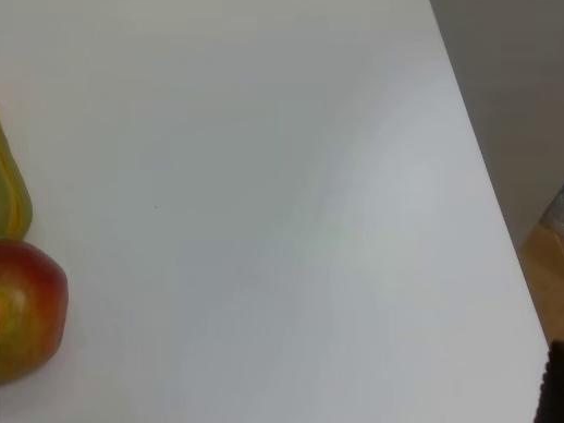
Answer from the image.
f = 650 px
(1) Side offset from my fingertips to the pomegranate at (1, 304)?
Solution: Left by 13.1 centimetres
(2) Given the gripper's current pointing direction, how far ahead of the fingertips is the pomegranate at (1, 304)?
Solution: 19.4 centimetres
